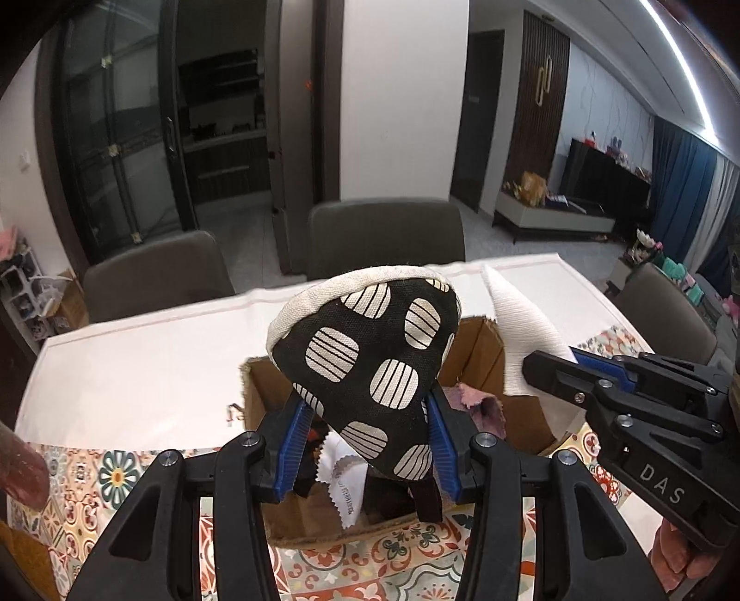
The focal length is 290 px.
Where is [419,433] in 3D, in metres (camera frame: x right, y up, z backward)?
(0.019, -0.043, -0.095)

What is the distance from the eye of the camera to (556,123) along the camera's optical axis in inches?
71.98

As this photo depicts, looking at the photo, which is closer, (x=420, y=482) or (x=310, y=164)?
(x=420, y=482)

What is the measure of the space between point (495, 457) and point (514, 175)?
2.87m

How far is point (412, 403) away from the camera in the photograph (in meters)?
0.09

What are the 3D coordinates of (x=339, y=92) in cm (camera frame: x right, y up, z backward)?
(-11.2, 91.5, -90.7)

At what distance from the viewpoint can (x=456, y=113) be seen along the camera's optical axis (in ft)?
3.52

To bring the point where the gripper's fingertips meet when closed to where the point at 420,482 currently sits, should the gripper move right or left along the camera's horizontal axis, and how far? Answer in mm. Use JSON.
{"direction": "right", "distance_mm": 23}

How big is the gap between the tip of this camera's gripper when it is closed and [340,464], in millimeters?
122

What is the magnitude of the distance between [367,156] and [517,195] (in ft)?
5.56

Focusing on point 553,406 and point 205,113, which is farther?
point 205,113

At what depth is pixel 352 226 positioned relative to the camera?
1.891 feet

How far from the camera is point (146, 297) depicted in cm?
46.1

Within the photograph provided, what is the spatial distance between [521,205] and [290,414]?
256.3cm

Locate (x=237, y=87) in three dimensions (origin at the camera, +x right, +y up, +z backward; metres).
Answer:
(-1.401, 2.459, -2.100)

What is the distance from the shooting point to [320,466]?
231 mm

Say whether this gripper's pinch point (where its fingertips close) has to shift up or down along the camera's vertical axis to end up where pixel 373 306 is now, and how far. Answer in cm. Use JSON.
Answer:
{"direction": "up", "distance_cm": 3.7}

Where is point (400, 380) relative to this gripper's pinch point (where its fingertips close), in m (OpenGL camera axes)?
(0.012, 0.013, 0.036)

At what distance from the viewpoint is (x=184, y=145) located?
2135mm

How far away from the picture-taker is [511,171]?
2.16m

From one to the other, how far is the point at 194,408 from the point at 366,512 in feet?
0.87

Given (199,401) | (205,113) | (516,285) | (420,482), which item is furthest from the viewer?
(205,113)

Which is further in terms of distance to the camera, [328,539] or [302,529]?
[302,529]

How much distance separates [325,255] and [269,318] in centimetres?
18.6

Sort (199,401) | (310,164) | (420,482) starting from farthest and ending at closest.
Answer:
1. (310,164)
2. (199,401)
3. (420,482)

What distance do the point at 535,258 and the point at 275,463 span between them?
0.80 meters

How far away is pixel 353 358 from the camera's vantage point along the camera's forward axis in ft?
0.30
